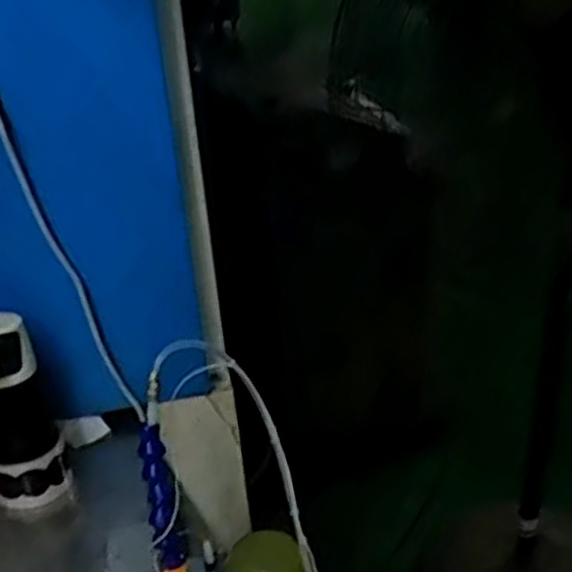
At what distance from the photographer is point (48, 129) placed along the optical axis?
809 mm

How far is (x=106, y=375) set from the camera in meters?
0.955

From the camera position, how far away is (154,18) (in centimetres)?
78.7

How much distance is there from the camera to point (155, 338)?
95.1 centimetres

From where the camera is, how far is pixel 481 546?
5.427ft

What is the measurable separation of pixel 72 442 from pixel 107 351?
12.1 centimetres

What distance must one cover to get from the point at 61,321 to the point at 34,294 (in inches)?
1.73

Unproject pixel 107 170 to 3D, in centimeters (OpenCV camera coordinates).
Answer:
(-18.0, -11.4, 84.5)

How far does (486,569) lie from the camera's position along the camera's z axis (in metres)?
1.596

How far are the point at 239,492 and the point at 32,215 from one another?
0.495 meters

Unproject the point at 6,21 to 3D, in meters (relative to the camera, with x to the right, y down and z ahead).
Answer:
(-0.241, -0.226, 0.744)

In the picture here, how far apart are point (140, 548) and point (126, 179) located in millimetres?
386

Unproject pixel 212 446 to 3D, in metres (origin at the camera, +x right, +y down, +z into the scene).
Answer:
(-0.098, 0.218, 1.050)

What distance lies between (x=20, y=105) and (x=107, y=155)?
0.092m

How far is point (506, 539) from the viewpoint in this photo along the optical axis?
166.7cm

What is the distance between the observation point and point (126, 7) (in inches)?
30.28

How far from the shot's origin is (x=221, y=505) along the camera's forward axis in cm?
111.9

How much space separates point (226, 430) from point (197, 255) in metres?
0.248
